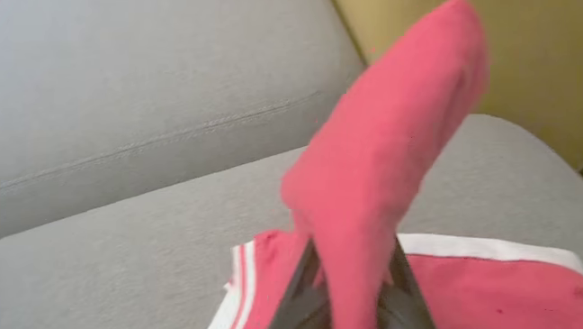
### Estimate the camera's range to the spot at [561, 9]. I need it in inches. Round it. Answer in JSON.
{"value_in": 16}

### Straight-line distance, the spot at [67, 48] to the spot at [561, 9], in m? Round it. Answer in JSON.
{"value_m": 0.58}

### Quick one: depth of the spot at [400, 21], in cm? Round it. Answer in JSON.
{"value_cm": 44}

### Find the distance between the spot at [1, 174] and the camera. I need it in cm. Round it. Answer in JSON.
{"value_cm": 51}

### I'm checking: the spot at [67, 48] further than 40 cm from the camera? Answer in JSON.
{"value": true}

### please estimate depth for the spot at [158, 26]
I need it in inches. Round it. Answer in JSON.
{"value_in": 24}

